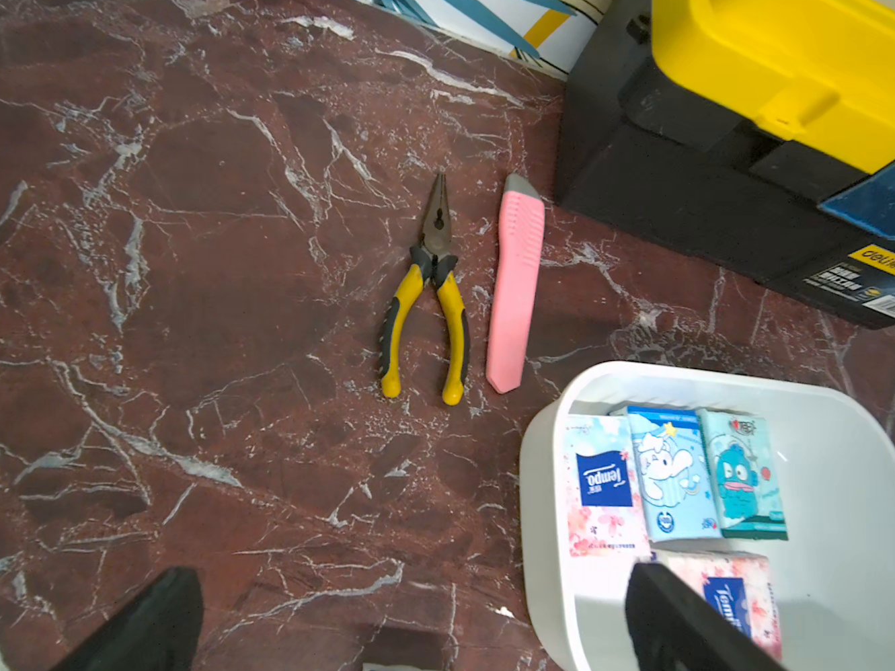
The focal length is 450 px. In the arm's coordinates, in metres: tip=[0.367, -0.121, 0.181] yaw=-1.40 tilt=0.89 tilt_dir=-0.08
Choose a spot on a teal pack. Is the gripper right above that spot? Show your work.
Teal pack: pixel (739, 451)
Spot straight below the gripper: (320, 546)
Error right in the picture ≈ 0.259 m
Error up in the picture ≈ 0.051 m
Picture right, in the arm's axes = (cos(yaw), sin(yaw)) = (cos(-1.40), sin(-1.40)) = (0.170, -0.985)
Picture up, in the arm's axes = (-sin(yaw), cos(yaw)) = (0.985, 0.170)
Move = error right · picture right + error up · picture up = 0.259 · (0.170, -0.985) + 0.051 · (0.985, 0.170) = (0.094, -0.246) m
Target = tip + move = (0.367, -0.121) + (0.094, -0.246) = (0.461, -0.367) m
Distance to move = √(0.094² + (-0.246)²) = 0.263 m
Lined up (within 0.02 m)? 0.263 ≥ 0.02, so no
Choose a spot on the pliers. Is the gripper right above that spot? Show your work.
Pliers: pixel (434, 257)
Spot straight below the gripper: (320, 546)
Error right in the picture ≈ 0.062 m
Error up in the picture ≈ 0.168 m
Picture right, in the arm's axes = (cos(yaw), sin(yaw)) = (cos(-1.40), sin(-1.40)) = (0.170, -0.985)
Picture up, in the arm's axes = (-sin(yaw), cos(yaw)) = (0.985, 0.170)
Move = error right · picture right + error up · picture up = 0.062 · (0.170, -0.985) + 0.168 · (0.985, 0.170) = (0.176, -0.033) m
Target = tip + move = (0.367, -0.121) + (0.176, -0.033) = (0.543, -0.154) m
Distance to move = √(0.176² + (-0.033)²) = 0.179 m
Lined up (within 0.02 m)? 0.179 ≥ 0.02, so no
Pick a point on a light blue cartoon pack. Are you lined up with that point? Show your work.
Light blue cartoon pack: pixel (672, 470)
Spot straight below the gripper: (320, 546)
Error right in the picture ≈ 0.206 m
Error up in the picture ≈ 0.039 m
Picture right, in the arm's axes = (cos(yaw), sin(yaw)) = (cos(-1.40), sin(-1.40)) = (0.170, -0.985)
Picture up, in the arm's axes = (-sin(yaw), cos(yaw)) = (0.985, 0.170)
Move = error right · picture right + error up · picture up = 0.206 · (0.170, -0.985) + 0.039 · (0.985, 0.170) = (0.073, -0.196) m
Target = tip + move = (0.367, -0.121) + (0.073, -0.196) = (0.440, -0.317) m
Distance to move = √(0.073² + (-0.196)²) = 0.209 m
Lined up (within 0.02 m)? 0.209 ≥ 0.02, so no
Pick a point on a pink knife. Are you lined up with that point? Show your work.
Pink knife: pixel (524, 207)
Spot straight below the gripper: (320, 546)
Error right in the picture ≈ 0.130 m
Error up in the picture ≈ 0.215 m
Picture right, in the arm's axes = (cos(yaw), sin(yaw)) = (cos(-1.40), sin(-1.40)) = (0.170, -0.985)
Picture up, in the arm's axes = (-sin(yaw), cos(yaw)) = (0.985, 0.170)
Move = error right · picture right + error up · picture up = 0.130 · (0.170, -0.985) + 0.215 · (0.985, 0.170) = (0.234, -0.091) m
Target = tip + move = (0.367, -0.121) + (0.234, -0.091) = (0.601, -0.212) m
Distance to move = √(0.234² + (-0.091)²) = 0.251 m
Lined up (within 0.02 m)? 0.251 ≥ 0.02, so no
